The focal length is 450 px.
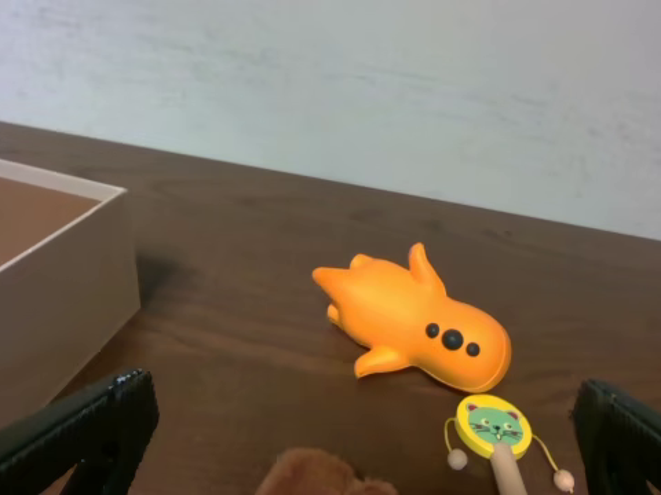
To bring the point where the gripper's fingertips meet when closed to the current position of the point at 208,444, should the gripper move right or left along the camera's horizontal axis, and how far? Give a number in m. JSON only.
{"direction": "left", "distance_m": 0.078}

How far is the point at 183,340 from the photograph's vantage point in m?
0.336

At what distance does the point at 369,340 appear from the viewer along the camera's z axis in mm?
331

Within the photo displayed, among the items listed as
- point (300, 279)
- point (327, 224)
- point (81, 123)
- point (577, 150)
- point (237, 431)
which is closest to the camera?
point (237, 431)

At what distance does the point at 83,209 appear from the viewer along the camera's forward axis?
0.318m

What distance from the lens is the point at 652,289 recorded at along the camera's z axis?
1.585ft

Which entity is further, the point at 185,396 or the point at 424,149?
the point at 424,149

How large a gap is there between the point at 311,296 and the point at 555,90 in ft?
1.309

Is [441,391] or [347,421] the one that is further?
[441,391]

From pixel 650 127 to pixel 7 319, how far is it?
67.2 cm

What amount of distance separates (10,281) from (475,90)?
50.6cm

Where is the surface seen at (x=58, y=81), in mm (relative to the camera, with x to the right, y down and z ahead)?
(-351, -215, 598)

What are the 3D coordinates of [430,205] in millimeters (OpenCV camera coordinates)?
(136, -57, 596)

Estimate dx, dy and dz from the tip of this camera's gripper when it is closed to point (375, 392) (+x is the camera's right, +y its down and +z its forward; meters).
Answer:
(0.026, 0.068, 0.219)

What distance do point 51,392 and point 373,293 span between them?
0.696 feet

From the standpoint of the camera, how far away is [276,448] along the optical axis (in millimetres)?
271

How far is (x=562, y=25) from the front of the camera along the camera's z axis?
0.493 meters

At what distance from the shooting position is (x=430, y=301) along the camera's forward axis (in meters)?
0.309

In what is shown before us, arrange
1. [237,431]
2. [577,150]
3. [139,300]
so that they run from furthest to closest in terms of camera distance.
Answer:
[577,150] → [139,300] → [237,431]

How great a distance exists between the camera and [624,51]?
1.636ft

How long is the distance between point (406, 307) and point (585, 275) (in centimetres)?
30.0

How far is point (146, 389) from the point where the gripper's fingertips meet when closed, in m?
0.047

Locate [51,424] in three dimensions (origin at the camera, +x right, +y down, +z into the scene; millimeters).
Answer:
(-44, 28, 74)

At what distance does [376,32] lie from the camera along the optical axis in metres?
0.522

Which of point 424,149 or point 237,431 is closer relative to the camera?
point 237,431

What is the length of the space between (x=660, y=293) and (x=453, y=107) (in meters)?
0.325

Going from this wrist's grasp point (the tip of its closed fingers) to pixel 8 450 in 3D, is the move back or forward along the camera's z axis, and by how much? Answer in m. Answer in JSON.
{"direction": "back", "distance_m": 0.030}
